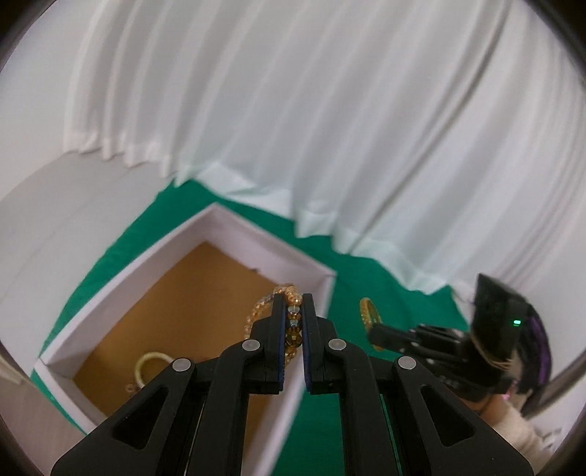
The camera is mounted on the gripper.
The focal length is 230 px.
> What's the camera's distance to the white box at [121, 293]?
26.8 centimeters
> i need the depth for the spot at pixel [277, 144]
59.0 centimeters
> does the camera sit more than 65 centimeters from the spot at pixel [149, 226]
Write 1 for yes and 0 for no.
0
> What's the camera depth reading for the spot at pixel [425, 232]?
66.3 centimeters
> In terms of distance from the camera, does the spot at pixel [311, 275] exceed the spot at pixel [175, 367]? Write 1 for yes and 0 for no.
1
